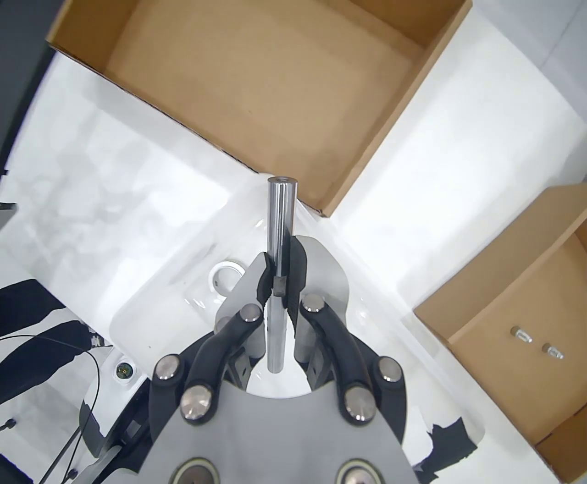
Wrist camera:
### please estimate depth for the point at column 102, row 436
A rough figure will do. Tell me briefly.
Approximately 23 in.

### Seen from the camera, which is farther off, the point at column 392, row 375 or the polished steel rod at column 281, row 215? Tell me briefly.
The polished steel rod at column 281, row 215 lies farther out.

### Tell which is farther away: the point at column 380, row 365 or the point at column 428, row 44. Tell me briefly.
It would be the point at column 428, row 44.

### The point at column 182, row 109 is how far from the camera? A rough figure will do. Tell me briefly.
10 in.

